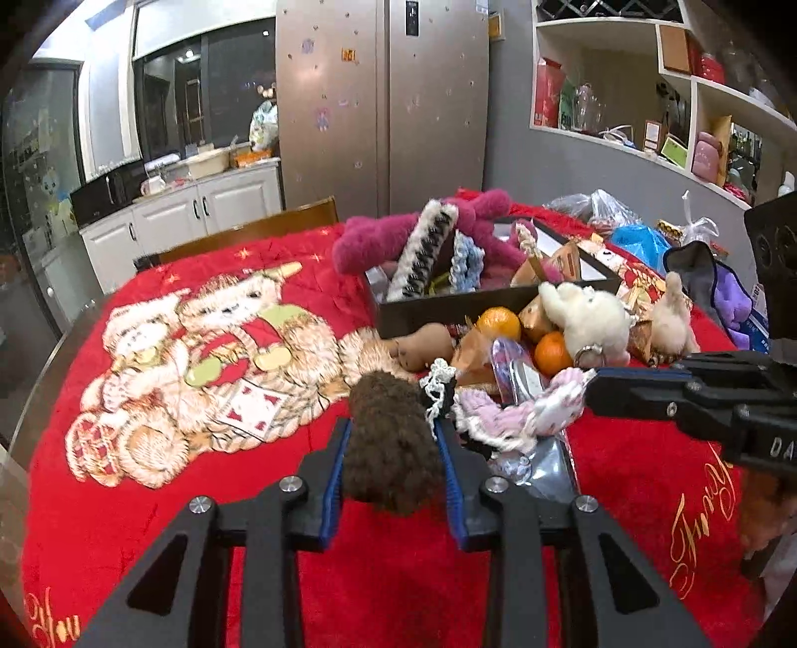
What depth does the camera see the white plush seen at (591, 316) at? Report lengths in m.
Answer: About 0.179m
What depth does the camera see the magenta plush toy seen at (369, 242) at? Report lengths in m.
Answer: About 0.258m
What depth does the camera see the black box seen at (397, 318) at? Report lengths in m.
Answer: About 0.256m
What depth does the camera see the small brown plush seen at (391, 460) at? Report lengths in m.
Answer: About 0.090m
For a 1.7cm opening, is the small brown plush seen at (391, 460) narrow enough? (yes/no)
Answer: No
